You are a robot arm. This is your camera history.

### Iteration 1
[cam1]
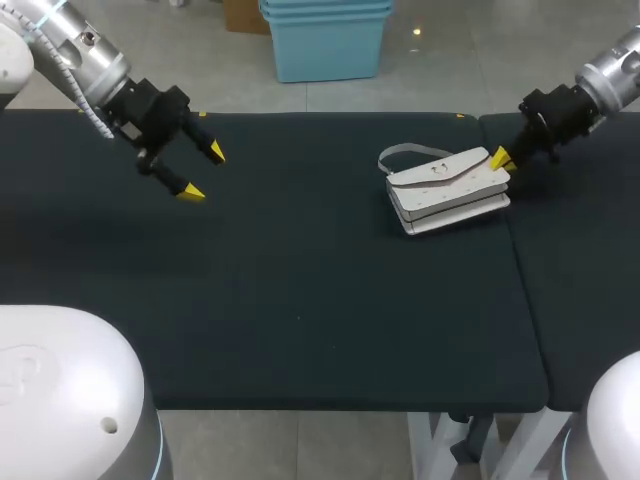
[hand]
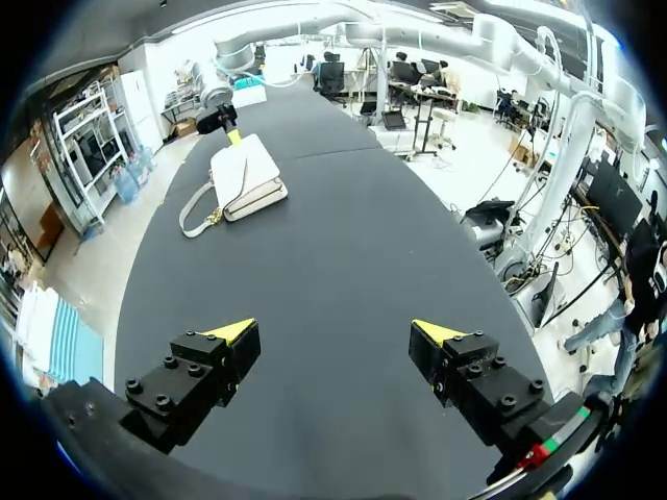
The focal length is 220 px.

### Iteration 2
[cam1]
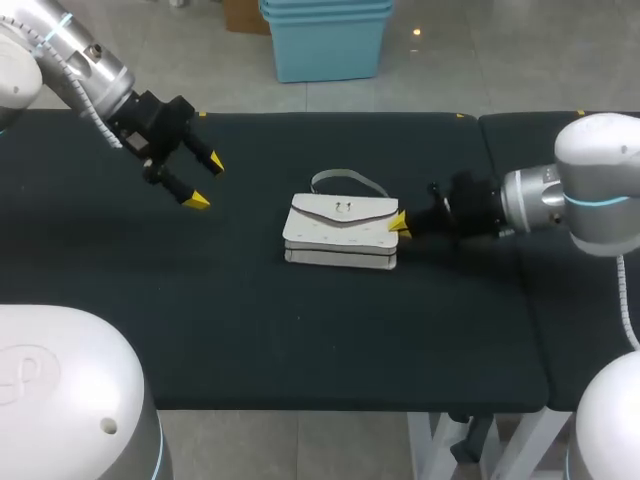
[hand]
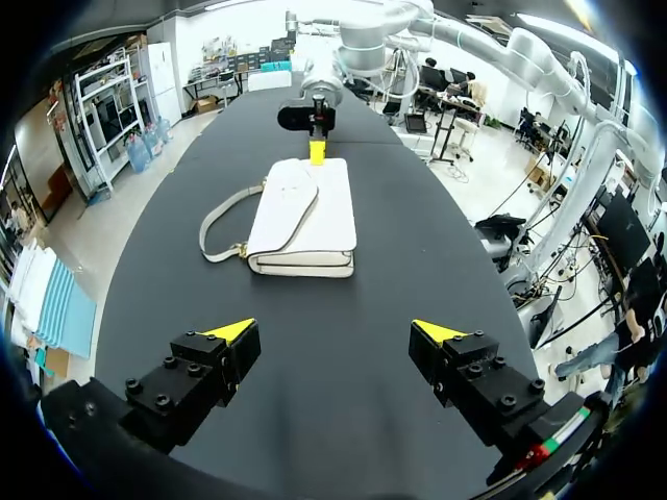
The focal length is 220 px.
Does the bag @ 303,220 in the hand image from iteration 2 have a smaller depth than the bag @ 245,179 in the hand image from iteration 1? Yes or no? Yes
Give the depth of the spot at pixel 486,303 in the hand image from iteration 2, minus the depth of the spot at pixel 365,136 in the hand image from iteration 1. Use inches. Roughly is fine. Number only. -16
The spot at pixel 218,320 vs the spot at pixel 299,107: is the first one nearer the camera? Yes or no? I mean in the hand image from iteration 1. Yes
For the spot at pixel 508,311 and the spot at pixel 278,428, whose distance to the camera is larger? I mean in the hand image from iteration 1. spot at pixel 508,311
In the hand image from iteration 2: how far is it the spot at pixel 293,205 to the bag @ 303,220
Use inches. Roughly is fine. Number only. 1
